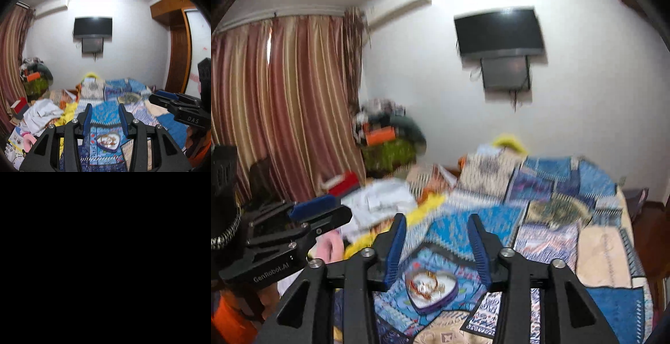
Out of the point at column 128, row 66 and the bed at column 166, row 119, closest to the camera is the bed at column 166, row 119.
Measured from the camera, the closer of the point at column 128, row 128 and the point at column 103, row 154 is the point at column 128, row 128.
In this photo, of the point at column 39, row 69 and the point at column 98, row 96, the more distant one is the point at column 39, row 69.
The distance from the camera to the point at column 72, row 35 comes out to 127.1 cm.
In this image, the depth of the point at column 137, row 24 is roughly 134.0 cm.
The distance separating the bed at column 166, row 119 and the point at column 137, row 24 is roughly 187.7 cm.
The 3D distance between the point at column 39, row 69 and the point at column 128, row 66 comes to 182.0 cm.
